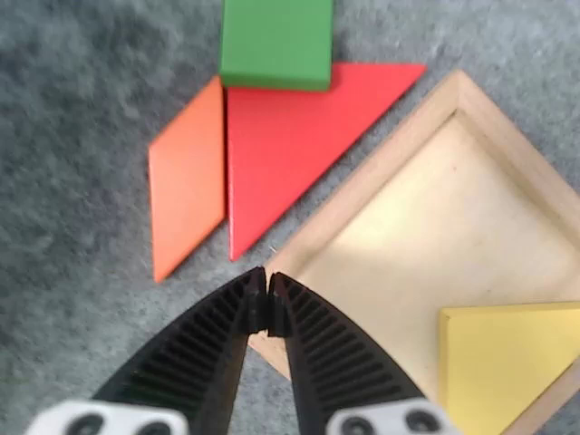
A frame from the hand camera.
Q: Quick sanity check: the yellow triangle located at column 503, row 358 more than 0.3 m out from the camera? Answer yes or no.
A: no
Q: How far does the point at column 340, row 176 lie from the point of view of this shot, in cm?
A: approx. 15.2 cm
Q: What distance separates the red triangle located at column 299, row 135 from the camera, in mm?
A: approx. 140 mm
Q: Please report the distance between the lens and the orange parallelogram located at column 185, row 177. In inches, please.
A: approx. 5.5 in
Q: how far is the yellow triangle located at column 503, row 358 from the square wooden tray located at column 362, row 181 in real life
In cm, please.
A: approx. 8.7 cm
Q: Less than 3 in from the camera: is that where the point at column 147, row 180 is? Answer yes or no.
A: no
